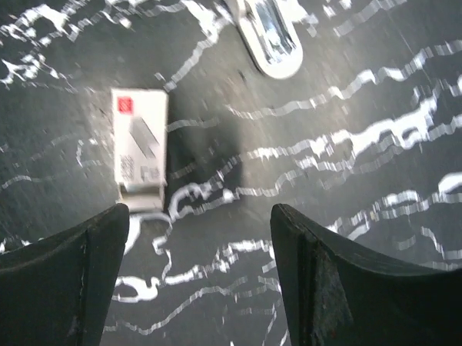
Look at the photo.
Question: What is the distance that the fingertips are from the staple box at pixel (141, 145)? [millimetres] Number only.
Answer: 55

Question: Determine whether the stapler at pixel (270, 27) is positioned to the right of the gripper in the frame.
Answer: yes

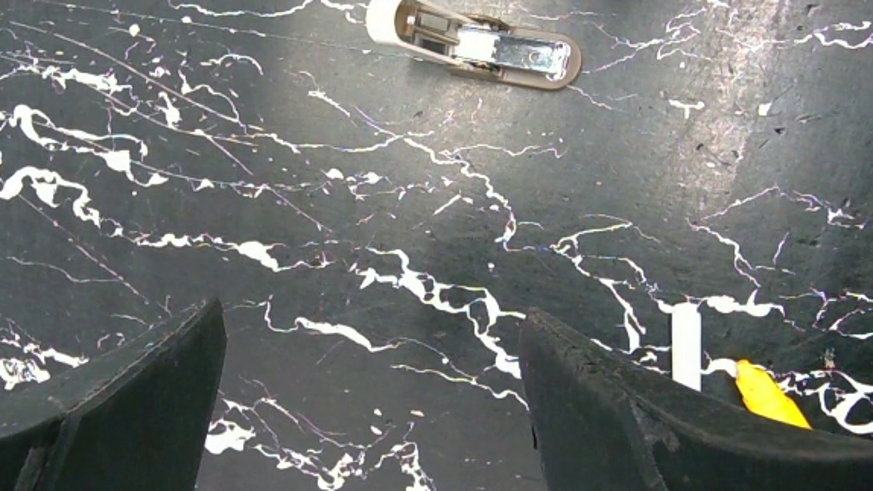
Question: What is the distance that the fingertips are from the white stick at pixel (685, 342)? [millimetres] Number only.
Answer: 225

